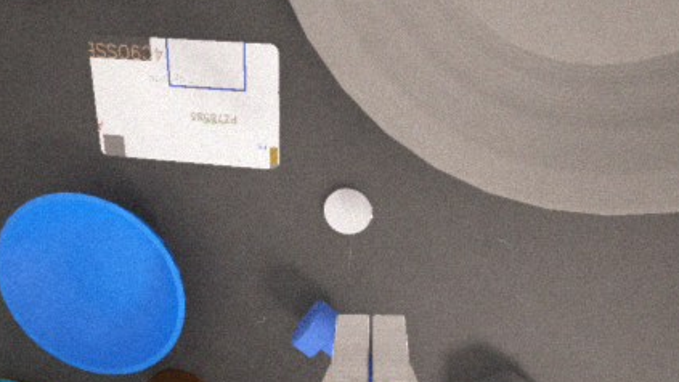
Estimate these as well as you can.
Relative to the jaws and in their own frame, the bolt at (320, 333) is 0.9 inches left, 1.5 inches down and 1.4 inches forward.
Lining the jaws up with the card at (187, 100) requires a translation of 3.2 inches left and 2.3 inches up.
To line the gripper up with the coin at (347, 211) in its own frame, it must move 0.4 inches up.
The separation between the fingertips and the bowl at (90, 283) measures 6.4 inches.
The fingertips would draw even with the card at (187, 100) after a forward move of 2.8 inches.
To be in line with the coin at (347, 211), the fingertips should slide 0.4 inches left.
